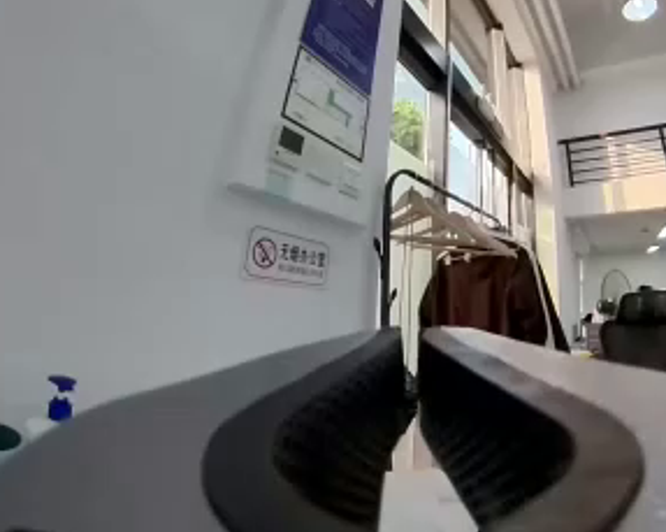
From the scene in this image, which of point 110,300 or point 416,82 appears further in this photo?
point 416,82

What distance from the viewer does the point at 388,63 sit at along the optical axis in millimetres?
1028

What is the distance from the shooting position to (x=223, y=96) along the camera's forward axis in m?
0.665

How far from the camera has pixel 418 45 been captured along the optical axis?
5.479 ft

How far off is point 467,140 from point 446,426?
2677mm

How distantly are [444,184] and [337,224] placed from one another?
122.4 cm

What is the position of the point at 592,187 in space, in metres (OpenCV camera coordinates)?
(3.848, -0.984, 4.212)

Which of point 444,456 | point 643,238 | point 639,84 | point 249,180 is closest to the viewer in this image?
point 444,456

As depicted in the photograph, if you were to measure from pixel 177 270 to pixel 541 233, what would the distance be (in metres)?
4.333

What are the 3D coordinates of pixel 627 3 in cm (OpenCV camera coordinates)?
(395.5, -335.7, 272.1)

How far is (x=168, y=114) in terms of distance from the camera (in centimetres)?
59.2

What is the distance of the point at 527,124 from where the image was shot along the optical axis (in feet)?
12.876

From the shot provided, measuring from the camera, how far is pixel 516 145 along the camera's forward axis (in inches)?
142.30

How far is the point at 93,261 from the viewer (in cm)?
53.6

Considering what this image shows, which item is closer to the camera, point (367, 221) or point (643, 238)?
point (367, 221)

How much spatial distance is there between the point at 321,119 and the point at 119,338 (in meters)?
0.630

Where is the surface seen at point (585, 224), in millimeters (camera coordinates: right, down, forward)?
(3833, -443, 4481)

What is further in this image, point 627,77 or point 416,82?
point 627,77

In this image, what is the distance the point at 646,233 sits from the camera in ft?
14.013

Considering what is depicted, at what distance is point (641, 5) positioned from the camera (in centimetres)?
262.8

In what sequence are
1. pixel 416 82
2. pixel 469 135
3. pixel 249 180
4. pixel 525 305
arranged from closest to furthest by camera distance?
pixel 249 180 < pixel 525 305 < pixel 416 82 < pixel 469 135

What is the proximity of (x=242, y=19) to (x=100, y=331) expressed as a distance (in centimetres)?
67.0

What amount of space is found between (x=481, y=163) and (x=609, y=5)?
4.073 meters
